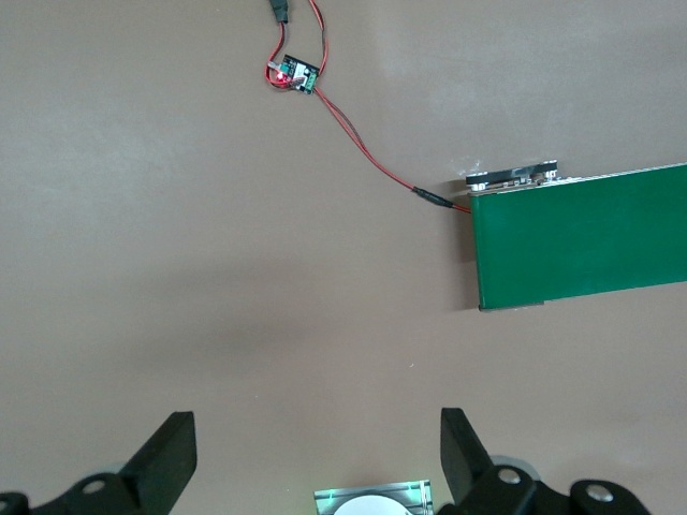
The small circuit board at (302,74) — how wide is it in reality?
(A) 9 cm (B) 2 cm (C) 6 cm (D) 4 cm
D
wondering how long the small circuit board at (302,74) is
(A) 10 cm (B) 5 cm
B
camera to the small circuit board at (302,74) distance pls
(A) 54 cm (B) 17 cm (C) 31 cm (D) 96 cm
A
